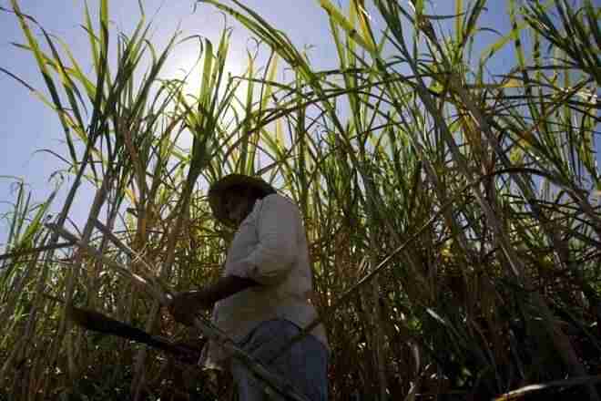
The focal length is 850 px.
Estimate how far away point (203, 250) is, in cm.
456.2
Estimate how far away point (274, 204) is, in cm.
353.6
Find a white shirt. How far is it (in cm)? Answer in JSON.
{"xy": [269, 269], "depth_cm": 331.1}
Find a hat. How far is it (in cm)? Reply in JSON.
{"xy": [229, 184], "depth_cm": 391.8}
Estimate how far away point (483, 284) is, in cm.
326.6
